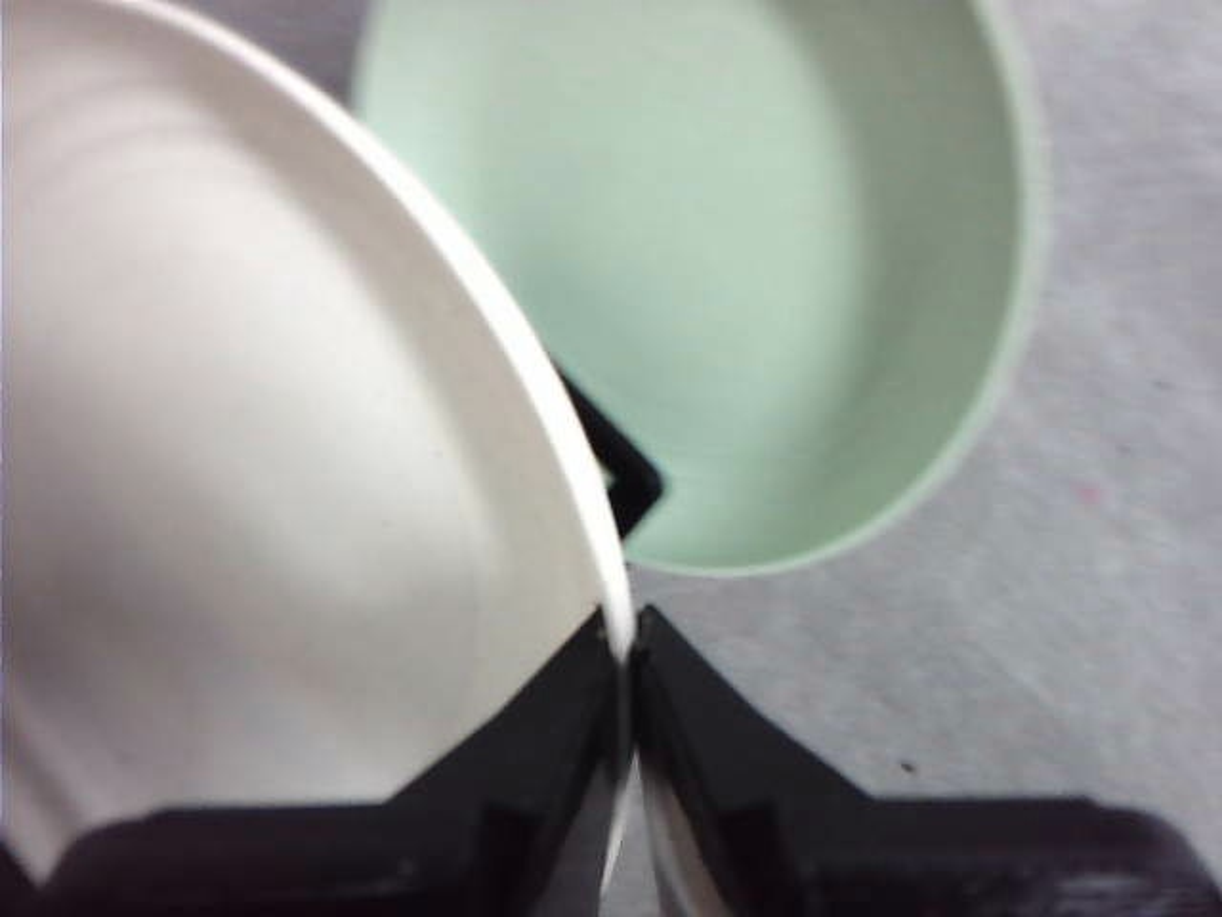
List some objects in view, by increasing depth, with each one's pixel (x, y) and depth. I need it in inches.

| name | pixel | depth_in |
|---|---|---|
| light green bowl | [785, 247] | 9.2 |
| black plastic part | [634, 488] | 9.5 |

